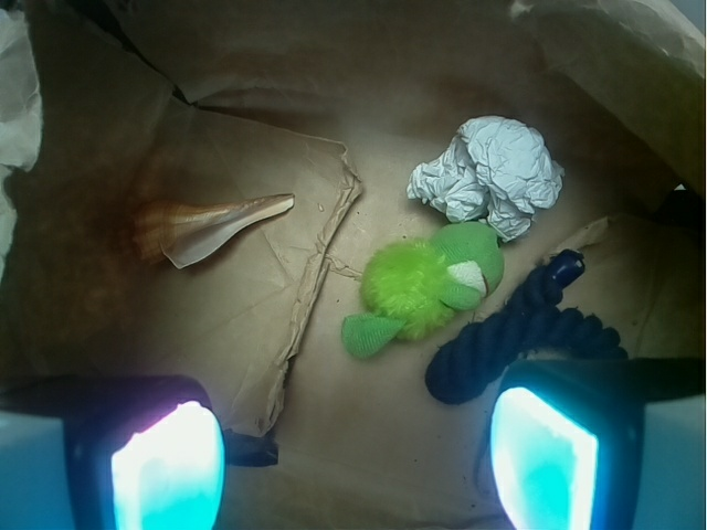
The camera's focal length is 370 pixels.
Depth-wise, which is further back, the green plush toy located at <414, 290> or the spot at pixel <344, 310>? spot at pixel <344, 310>
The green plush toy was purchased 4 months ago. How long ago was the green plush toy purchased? The green plush toy was purchased 4 months ago.
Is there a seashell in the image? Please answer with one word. Yes
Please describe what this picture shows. Two glowing gripper fingers are positioned over a brown paper surface on which lie a seashell, a crumpled ball of white paper, a green plush toy and a dark blue rope.
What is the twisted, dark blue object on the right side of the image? A thick piece of rope
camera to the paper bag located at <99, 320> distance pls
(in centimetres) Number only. 19.7
